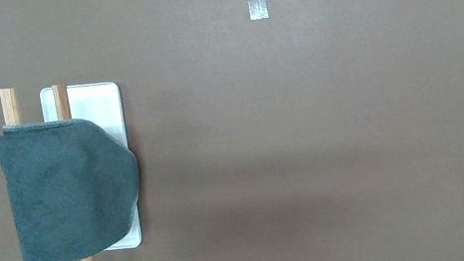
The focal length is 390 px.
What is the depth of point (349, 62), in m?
0.544
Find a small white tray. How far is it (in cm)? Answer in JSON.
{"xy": [95, 102], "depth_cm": 53.6}
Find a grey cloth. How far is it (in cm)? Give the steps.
Location: (71, 174)
Edges: (57, 122), (91, 255)
Span in pixels = sqrt((91 - 57)^2 + (255 - 122)^2) = 137 px
Real span ≈ 16.3 cm
Distance = focal length * real span / span in pixels = 390 * 16.3 / 137 = 46.4 cm
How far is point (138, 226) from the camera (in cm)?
56.1
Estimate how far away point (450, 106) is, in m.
0.557
